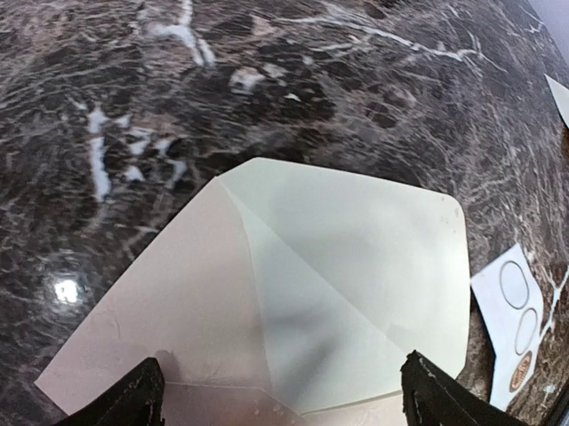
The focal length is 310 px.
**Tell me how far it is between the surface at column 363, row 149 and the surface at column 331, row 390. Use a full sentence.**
The segment joining the surface at column 363, row 149 and the surface at column 331, row 390 has a length of 108 mm.

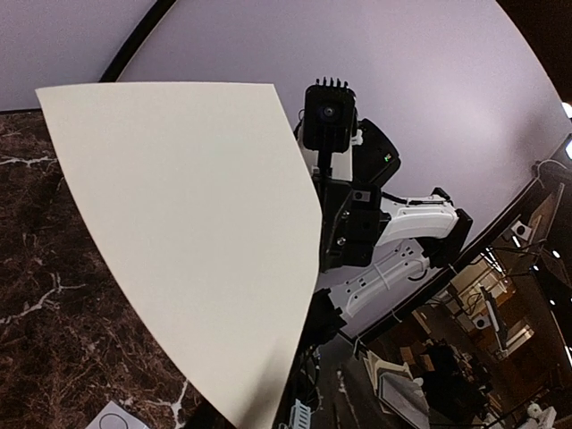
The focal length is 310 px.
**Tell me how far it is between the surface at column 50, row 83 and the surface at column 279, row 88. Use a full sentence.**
The segment joining the surface at column 50, row 83 and the surface at column 279, row 88 has a length of 533 mm.

